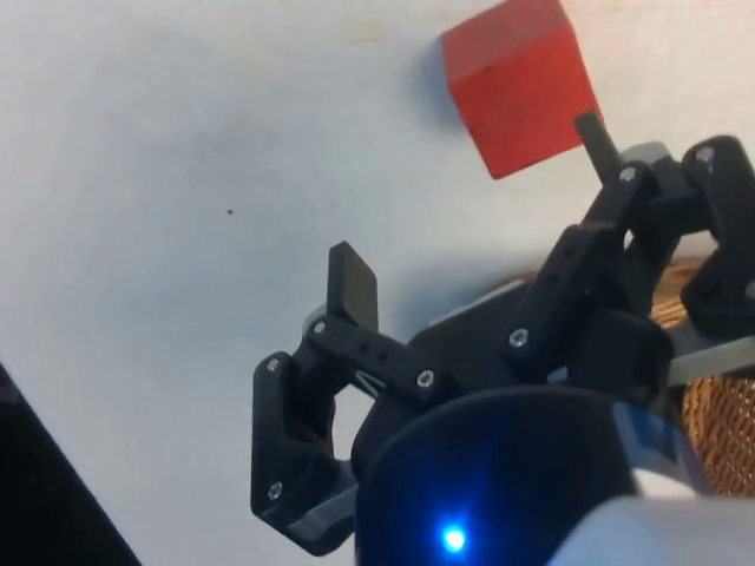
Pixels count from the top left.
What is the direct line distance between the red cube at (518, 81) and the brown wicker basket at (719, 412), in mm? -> 277 millimetres
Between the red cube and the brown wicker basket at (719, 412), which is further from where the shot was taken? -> The brown wicker basket
